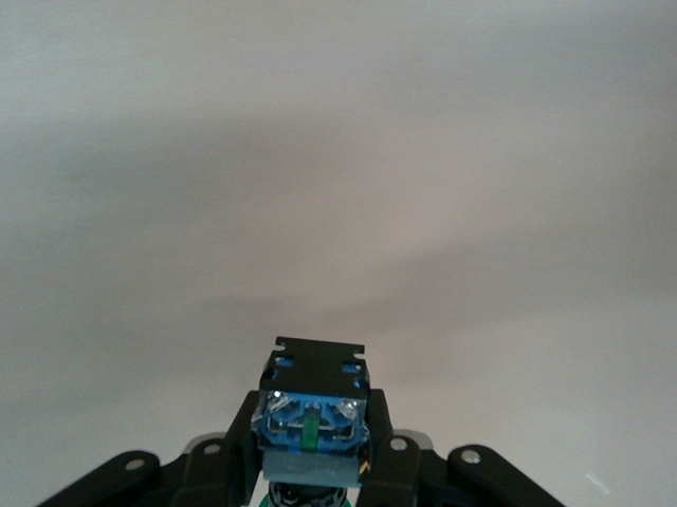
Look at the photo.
Estimate the distance between the camera and the spot at pixel <571, 72>. Answer: 17 cm or so.
Estimate, in the real 3D scene, the distance from the spot at pixel <38, 410> to the spot at pixel <446, 389>. Answer: 24 cm or so.
what's the real distance the spot at pixel <394, 96> to the spot at pixel <597, 150> Answer: They're about 10 cm apart.
Who's farther from the camera here, the spot at pixel <215, 310> or the spot at pixel <597, 150>? Answer: The spot at pixel <215, 310> is further.
I'd like the distance from the camera to the spot at pixel <38, 410>. Answer: Maybe 24 cm.
So how far is the spot at pixel <571, 72> from the spot at pixel <159, 448>? Answer: Around 30 cm.
Is the spot at pixel <394, 96> more remote from the camera than the spot at pixel <159, 448>? Yes or no? Answer: No
